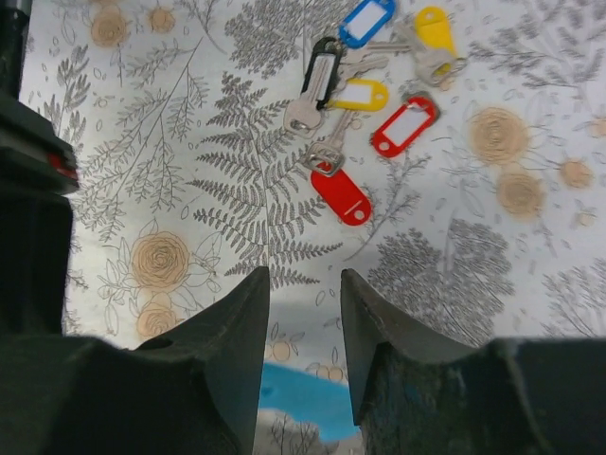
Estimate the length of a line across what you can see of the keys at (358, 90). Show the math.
Physical size ~ 2.2 cm
Opposite edges: (357, 110), (359, 78)
Size in pixels = sqrt((359 - 357)**2 + (110 - 78)**2) = 32 px
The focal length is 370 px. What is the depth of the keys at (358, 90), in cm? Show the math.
Distance from the camera = focal length * physical size / size in pixels = 370 * 2.2 / 32 = 25.4 cm
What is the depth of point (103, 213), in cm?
24.9
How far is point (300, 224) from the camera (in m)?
0.242
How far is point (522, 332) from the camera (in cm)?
22.7
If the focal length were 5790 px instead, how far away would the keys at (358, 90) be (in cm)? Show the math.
Distance from the camera = focal length * physical size / size in pixels = 5790 * 2.2 / 32 = 398.1 cm
